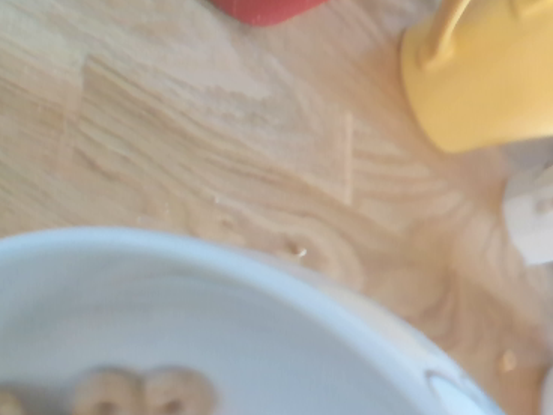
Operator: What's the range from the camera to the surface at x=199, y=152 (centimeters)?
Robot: Approximately 35.7 cm.
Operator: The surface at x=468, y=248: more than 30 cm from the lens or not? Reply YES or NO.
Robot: YES.
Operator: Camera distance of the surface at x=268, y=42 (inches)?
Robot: Approximately 16.0 in.
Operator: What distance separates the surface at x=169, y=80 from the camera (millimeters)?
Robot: Approximately 354 mm.
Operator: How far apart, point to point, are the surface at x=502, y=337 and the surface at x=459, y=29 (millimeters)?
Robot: Approximately 183 mm.
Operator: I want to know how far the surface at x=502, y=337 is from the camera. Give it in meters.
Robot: Approximately 0.518 m.
